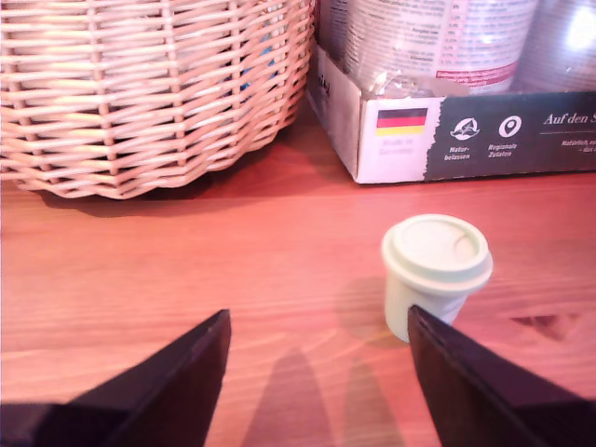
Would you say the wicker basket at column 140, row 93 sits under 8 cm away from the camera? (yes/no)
No
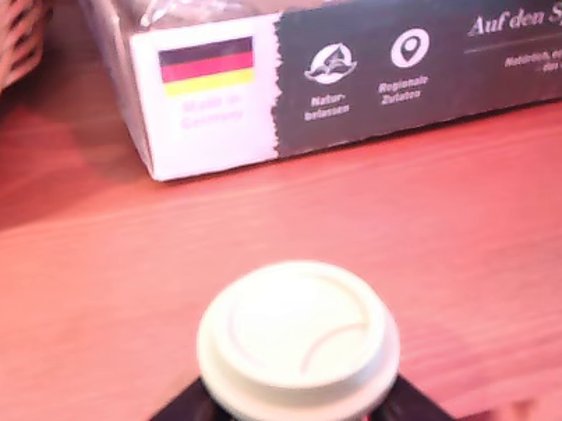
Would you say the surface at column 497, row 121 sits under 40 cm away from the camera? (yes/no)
Yes
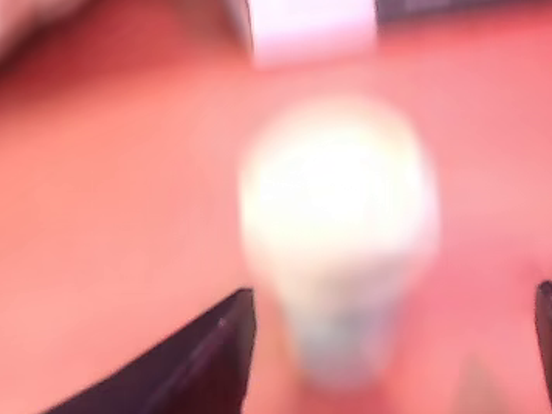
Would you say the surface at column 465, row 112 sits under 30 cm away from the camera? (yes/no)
Yes
